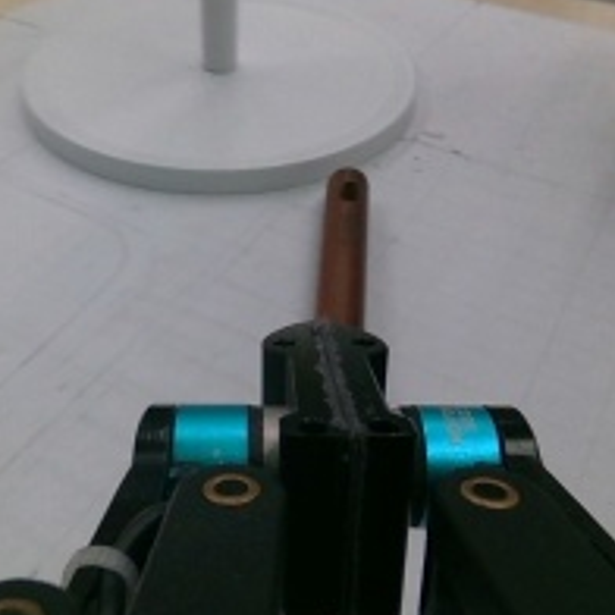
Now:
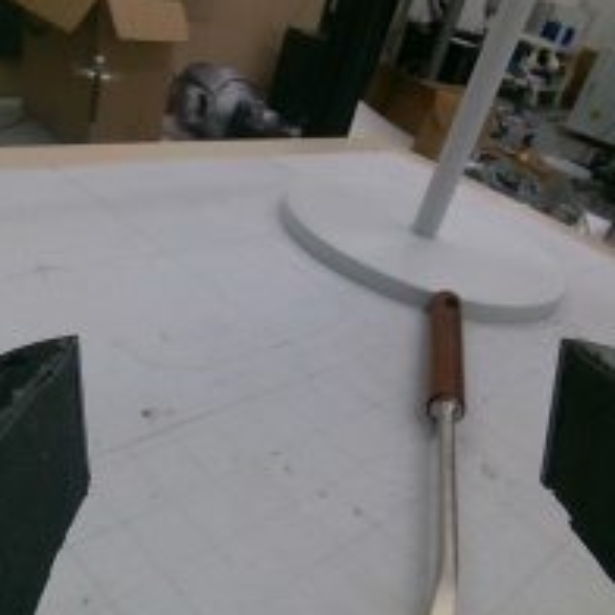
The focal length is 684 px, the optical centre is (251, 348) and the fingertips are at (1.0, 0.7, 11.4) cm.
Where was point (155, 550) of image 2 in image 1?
out of view
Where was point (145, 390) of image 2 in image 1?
out of view
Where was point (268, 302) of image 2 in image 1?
[13, 280]
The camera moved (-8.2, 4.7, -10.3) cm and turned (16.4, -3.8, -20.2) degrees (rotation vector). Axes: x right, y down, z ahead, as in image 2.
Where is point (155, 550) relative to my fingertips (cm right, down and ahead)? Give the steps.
Same point in image 1: out of view, so can't triangulate
Depth by eye ≈ 21.6 cm
Right of the camera = (x - centre x) · depth / focal length = (155 - 251) · 21.6 / 684 = -3.0 cm
Down from the camera = (y - centre y) · depth / focal length = (550 - 348) · 21.6 / 684 = 6.4 cm
From the fingertips = (right, down, depth) - fingertips = (-3.0, 6.4, 21.6) - (1.0, 0.7, 11.4) = (-4.0, 5.7, 10.2) cm
Is that point where the fingertips would close? no
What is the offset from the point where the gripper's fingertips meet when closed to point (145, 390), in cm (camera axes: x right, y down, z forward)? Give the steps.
Same point in image 1: out of view, so can't triangulate
Depth by eye ≈ 28.3 cm
Right of the camera = (x - centre x) · depth / focal length = (145 - 251) · 28.3 / 684 = -4.4 cm
Down from the camera = (y - centre y) · depth / focal length = (390 - 348) · 28.3 / 684 = 1.7 cm
From the fingertips = (right, down, depth) - fingertips = (-4.4, 1.7, 28.3) - (1.0, 0.7, 11.4) = (-5.4, 1.0, 16.9) cm
Is that point where the fingertips would close? no
